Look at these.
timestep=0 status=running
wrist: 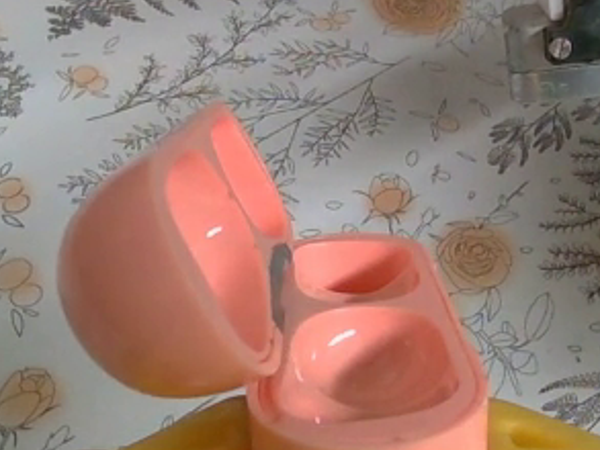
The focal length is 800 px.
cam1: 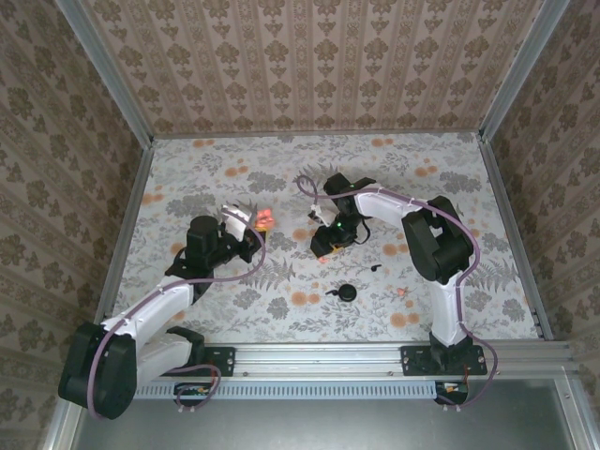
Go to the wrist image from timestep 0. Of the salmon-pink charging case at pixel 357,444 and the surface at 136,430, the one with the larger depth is the surface at 136,430.
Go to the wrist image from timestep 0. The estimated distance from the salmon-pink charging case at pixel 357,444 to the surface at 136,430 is 19.4 cm.
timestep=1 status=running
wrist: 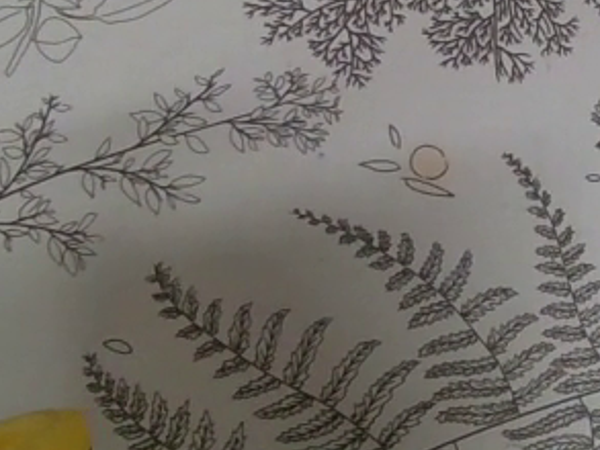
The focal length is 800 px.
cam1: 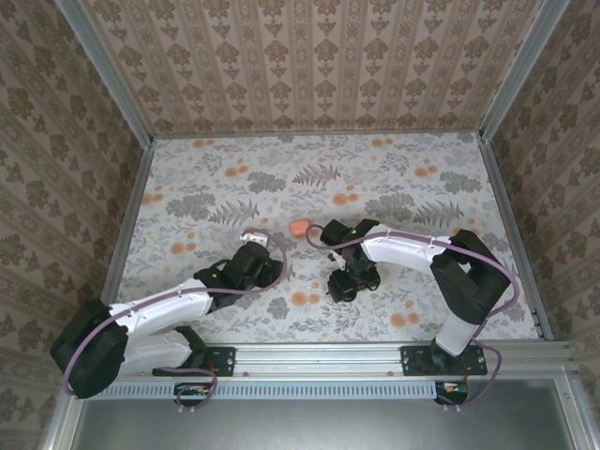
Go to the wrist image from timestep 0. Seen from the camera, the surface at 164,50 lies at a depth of 34.0 cm.
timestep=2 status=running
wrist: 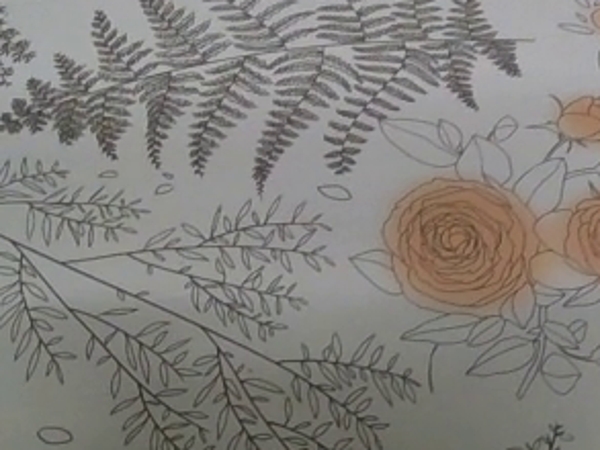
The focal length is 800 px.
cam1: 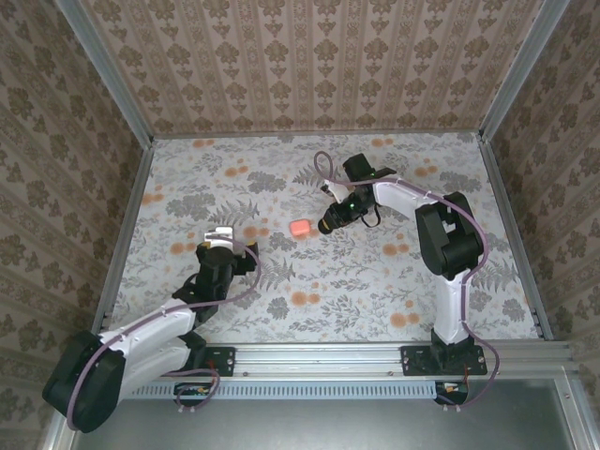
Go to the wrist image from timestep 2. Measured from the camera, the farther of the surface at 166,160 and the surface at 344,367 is the surface at 166,160.
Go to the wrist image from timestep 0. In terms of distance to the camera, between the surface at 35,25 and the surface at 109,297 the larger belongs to the surface at 35,25.
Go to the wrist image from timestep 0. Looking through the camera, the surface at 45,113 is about 31.5 cm away.
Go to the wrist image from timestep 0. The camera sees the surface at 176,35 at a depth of 34.6 cm.
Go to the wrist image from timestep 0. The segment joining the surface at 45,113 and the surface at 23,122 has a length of 0.9 cm.
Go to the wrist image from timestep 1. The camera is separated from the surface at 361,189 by 15.6 cm.
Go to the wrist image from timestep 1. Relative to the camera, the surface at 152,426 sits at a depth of 14.8 cm.
